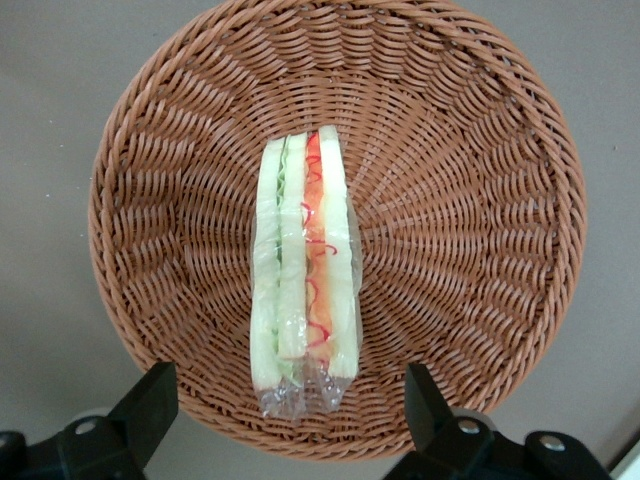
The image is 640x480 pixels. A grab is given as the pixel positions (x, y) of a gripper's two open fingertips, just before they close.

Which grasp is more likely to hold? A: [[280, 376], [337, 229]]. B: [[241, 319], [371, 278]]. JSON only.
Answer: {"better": "B", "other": "slips"}

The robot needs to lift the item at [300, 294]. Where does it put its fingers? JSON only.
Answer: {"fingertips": [[224, 295], [385, 273]]}

